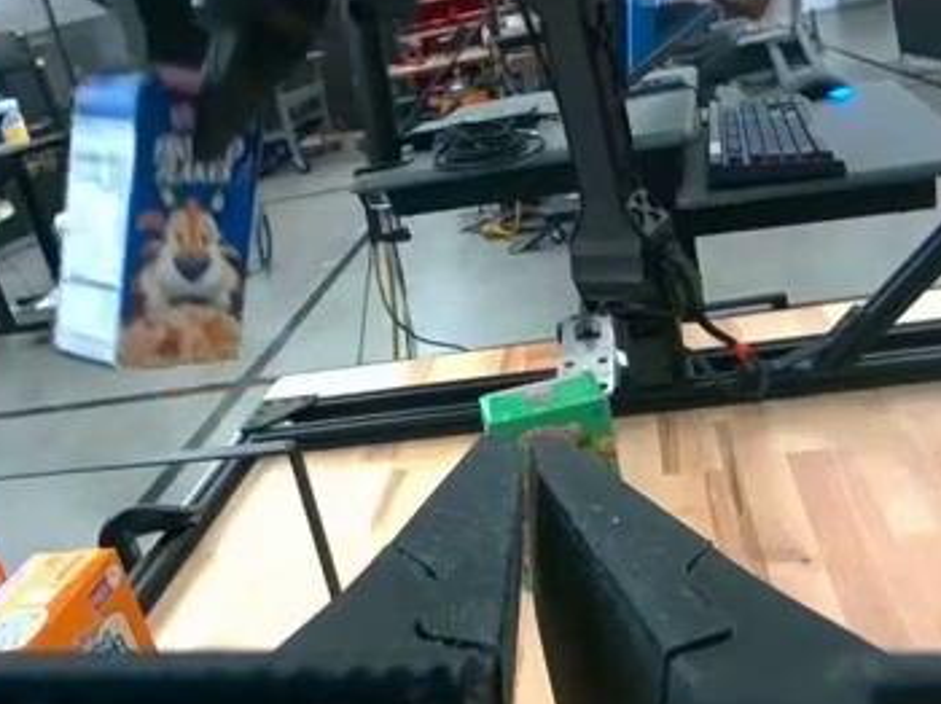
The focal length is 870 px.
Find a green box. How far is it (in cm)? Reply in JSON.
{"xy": [557, 407], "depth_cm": 51.3}
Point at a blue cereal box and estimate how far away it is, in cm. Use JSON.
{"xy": [157, 202], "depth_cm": 36.0}
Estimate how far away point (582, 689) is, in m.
0.079
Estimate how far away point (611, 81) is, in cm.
62.7
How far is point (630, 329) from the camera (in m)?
0.732
